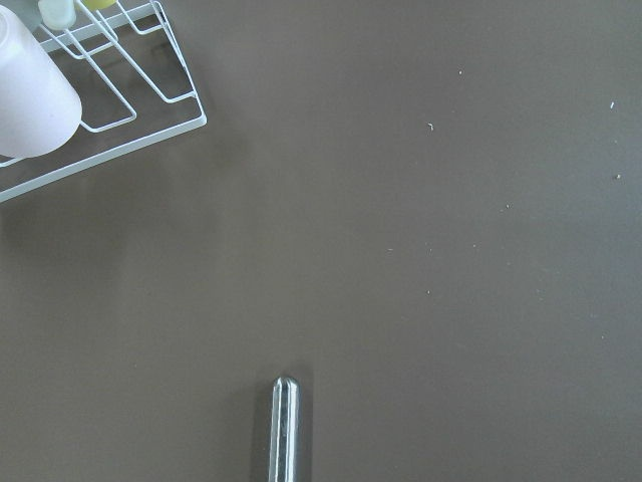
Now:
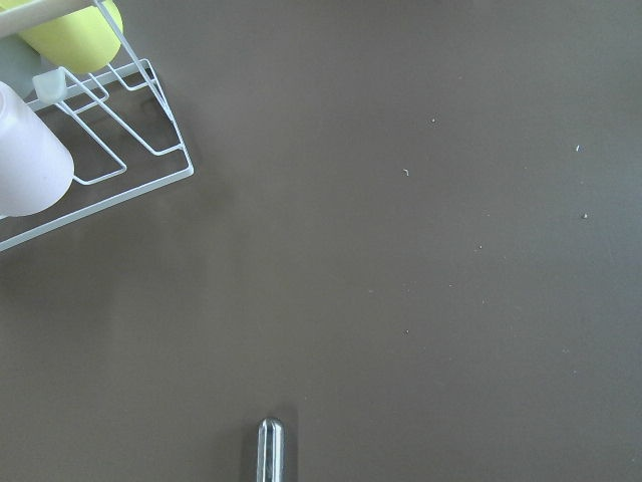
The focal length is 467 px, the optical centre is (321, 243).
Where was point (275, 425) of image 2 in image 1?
[290, 383]
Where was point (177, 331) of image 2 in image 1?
[188, 286]
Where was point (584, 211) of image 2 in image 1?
[617, 171]
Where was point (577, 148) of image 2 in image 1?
[611, 105]
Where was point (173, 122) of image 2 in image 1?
[185, 68]
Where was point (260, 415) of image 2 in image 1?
[274, 373]
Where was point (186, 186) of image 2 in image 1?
[198, 136]
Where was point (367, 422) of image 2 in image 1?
[385, 383]
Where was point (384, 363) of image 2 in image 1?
[403, 323]
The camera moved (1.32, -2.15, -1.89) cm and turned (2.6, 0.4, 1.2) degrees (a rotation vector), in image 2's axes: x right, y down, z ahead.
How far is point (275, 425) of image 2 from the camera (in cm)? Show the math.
In image 1: (290, 383)
Lens distortion: small
Without the rotation = (290, 383) rotated by (-2.6, -0.4, -1.2) degrees = (289, 407)
Disparity in y = 407 − 425 = -18 px
Pixels from centre = 407 − 243 = 164 px
Depth = (focal length × move down − pixels from centre × move ahead) ÷ disparity = (467 × (-2.15) − 164 × (-1.89)) ÷ (-18) = (-1004.05 − (-309.96)) ÷ (-18) = -694.09 ÷ (-18) = 38.6 cm
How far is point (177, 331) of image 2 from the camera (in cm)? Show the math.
In image 1: (188, 286)
Lens distortion: small
Without the rotation = (188, 286) rotated by (-2.6, -0.4, -1.2) degrees = (185, 310)
Disparity in y = 310 − 331 = -21 px
Pixels from centre = 310 − 243 = 67 px
Depth = (focal length × move down − pixels from centre × move ahead) ÷ disparity = (467 × (-2.15) − 67 × (-1.89)) ÷ (-21) = (-1004.05 − (-126.63)) ÷ (-21) = -877.42 ÷ (-21) = 41.8 cm
